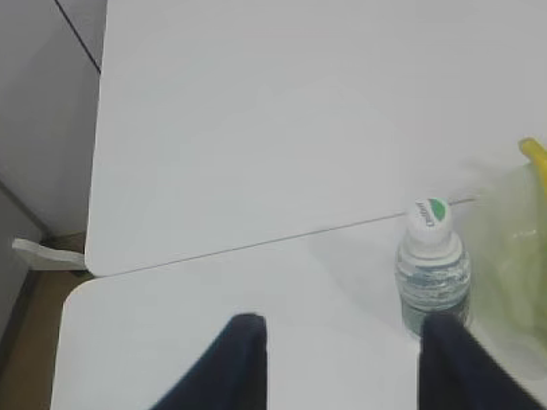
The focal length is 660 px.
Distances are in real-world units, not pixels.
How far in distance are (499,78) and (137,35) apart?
50.5 cm

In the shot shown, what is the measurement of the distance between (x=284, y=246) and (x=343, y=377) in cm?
15.5

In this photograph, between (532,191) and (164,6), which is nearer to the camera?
(532,191)

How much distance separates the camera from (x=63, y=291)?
5.153 ft

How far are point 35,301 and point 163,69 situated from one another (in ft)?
2.880

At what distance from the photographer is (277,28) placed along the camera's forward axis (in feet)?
2.933

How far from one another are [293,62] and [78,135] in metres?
0.716

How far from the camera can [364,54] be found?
2.709ft

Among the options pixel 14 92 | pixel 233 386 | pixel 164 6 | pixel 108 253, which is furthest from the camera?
pixel 14 92

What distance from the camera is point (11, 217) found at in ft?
5.128

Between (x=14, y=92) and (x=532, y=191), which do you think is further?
(x=14, y=92)

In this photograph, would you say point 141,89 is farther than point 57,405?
Yes

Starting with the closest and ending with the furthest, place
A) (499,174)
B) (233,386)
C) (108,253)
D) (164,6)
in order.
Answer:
(233,386), (499,174), (108,253), (164,6)

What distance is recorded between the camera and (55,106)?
135.1cm

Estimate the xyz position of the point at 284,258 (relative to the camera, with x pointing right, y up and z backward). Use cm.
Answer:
(1.1, -5.5, -67.8)

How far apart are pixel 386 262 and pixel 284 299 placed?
10.7 centimetres

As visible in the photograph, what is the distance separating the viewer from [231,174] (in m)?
0.761

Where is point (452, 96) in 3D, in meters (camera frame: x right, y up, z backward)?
(0.208, 0.127, -0.753)

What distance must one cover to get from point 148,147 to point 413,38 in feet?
1.171

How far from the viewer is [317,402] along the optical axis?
1.913 ft

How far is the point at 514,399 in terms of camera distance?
8.6cm

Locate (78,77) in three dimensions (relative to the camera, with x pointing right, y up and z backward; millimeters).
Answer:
(-367, 243, -1290)

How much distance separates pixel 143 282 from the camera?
702 mm
